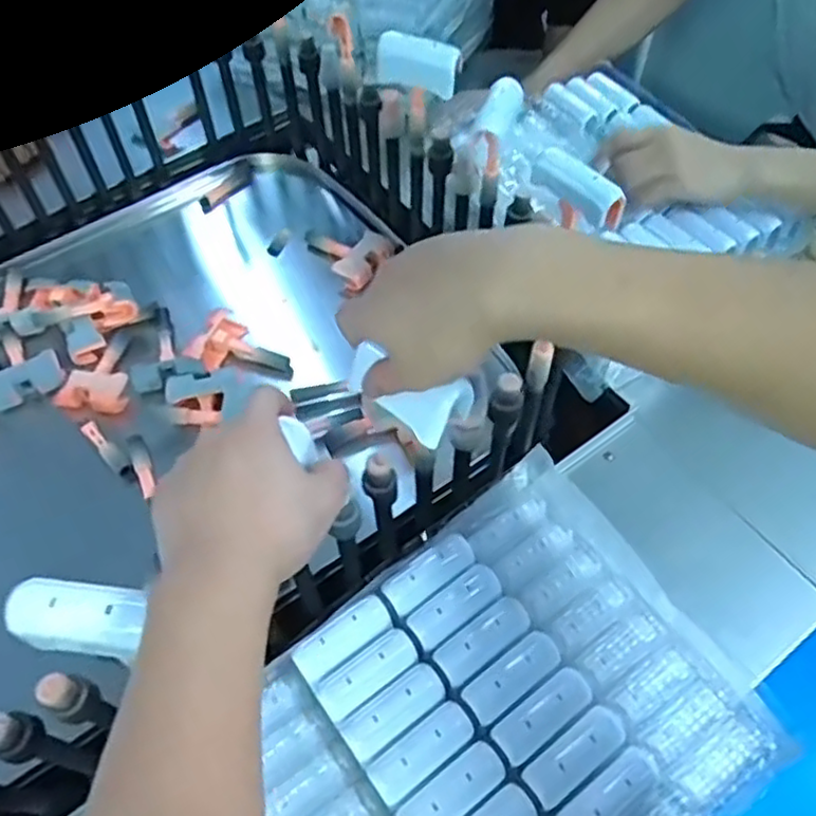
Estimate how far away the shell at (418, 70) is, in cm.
66.6
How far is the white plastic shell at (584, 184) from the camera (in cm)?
55.5
